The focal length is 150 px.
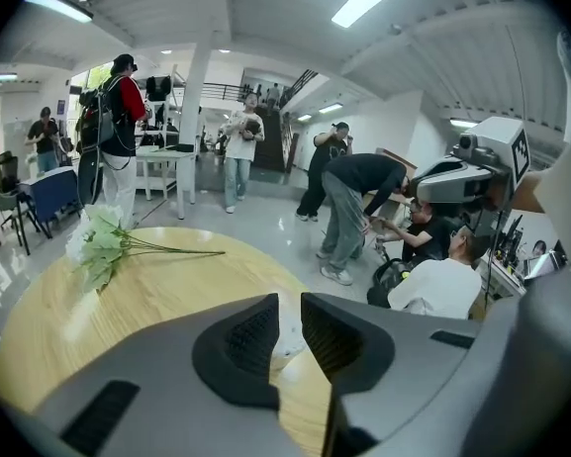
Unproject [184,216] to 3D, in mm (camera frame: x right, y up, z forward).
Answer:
(-1296, 151, 1702)

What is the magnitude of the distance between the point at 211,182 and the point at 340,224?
8.249ft

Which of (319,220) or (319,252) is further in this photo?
(319,220)

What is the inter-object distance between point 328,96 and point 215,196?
4.20 meters

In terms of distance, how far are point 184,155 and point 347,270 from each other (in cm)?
215.8

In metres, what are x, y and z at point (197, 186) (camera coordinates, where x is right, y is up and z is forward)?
(-1.704, 0.805, 2.577)

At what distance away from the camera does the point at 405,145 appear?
2.17 m

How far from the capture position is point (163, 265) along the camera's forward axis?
236 mm

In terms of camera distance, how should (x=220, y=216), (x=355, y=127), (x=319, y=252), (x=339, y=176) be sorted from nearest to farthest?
(x=339, y=176) < (x=319, y=252) < (x=220, y=216) < (x=355, y=127)

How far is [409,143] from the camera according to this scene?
2079mm

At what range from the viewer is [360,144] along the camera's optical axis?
326.5 cm

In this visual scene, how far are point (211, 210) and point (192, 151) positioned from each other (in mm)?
837

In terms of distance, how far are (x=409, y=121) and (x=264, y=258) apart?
362.5 cm

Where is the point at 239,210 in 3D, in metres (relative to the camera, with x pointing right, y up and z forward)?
(-0.694, 0.277, 2.206)

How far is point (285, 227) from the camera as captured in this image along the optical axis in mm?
2062

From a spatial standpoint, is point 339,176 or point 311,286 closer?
point 339,176

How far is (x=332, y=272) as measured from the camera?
4.310 feet

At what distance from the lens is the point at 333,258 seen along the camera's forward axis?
4.138ft

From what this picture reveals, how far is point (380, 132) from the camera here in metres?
2.67

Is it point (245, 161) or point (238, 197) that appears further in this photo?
point (238, 197)

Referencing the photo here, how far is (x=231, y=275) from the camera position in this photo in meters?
0.27

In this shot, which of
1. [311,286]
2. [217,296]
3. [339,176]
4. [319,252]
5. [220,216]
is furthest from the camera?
[220,216]

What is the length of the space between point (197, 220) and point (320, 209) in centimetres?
226.0
